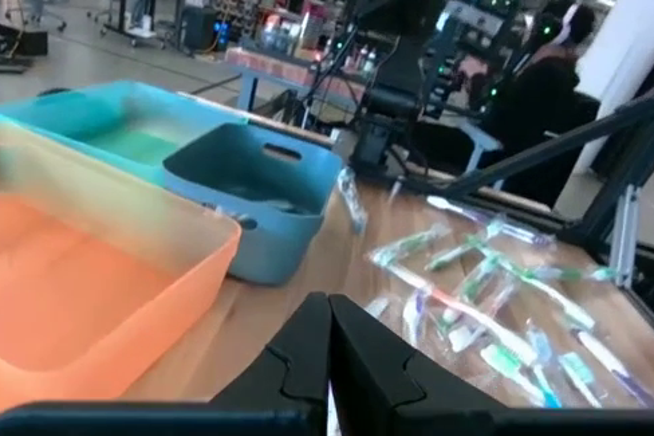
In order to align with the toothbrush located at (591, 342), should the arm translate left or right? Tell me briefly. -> Going by the photo, right.
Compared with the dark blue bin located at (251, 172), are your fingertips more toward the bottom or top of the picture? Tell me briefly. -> The fingertips are closer to the bottom edge than the dark blue bin located at (251, 172).
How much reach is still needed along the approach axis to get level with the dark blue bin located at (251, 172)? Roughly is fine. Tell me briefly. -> The dark blue bin located at (251, 172) is 44 cm ahead.
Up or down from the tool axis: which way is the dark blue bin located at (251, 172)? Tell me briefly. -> Move the gripper down.
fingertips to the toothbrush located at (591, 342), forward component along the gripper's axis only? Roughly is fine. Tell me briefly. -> 27 cm along the approach axis.
